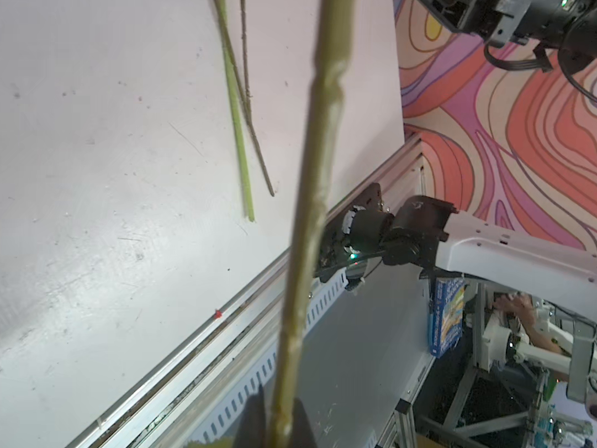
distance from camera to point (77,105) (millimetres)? Looks like 262 millimetres.
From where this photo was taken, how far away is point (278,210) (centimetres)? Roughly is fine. Roughly 46 centimetres.
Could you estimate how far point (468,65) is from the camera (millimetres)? Around 672 millimetres.
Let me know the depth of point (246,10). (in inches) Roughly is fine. I'd estimate 15 inches.
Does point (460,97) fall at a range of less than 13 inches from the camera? No
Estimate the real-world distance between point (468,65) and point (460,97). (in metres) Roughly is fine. About 0.05 metres, straight-line.
